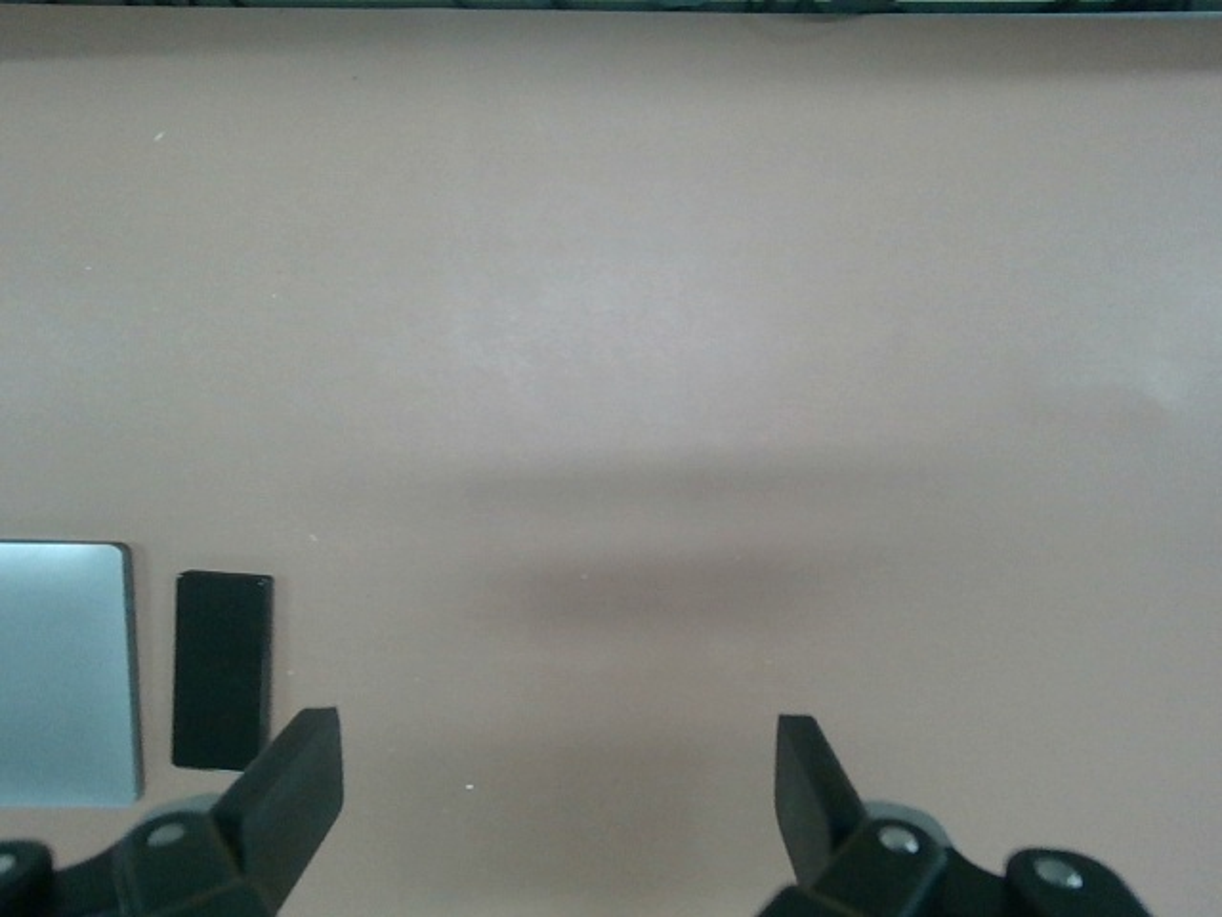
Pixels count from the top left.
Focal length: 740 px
Estimate how far from the lens the phone at (222, 665) is. Measure in cm. Leave out the unit.
57.0
I'd like to know the width of the phone at (222, 665). Measure in cm. Leave out the unit.
7.5
The phone at (222, 665), length end to end? Measure in cm. Leave out the unit.
15.7
